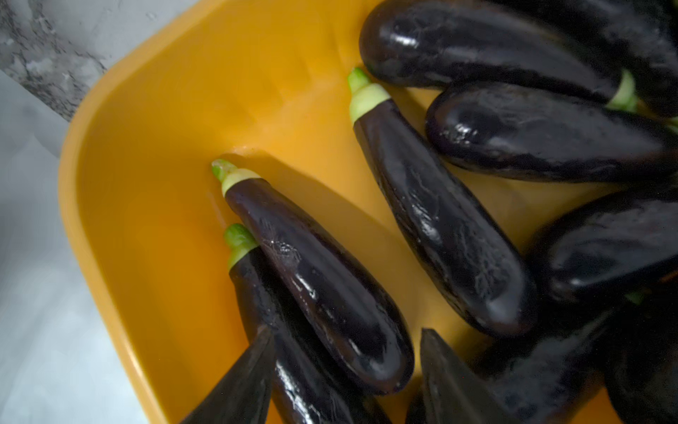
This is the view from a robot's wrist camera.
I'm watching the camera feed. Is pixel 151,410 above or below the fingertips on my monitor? Below.
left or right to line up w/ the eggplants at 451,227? Right.
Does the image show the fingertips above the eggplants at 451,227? No.
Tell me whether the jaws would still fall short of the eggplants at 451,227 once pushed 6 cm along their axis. No.
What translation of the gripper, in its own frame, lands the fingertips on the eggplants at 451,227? Right 5.2 cm; up 2.9 cm; forward 3.7 cm.
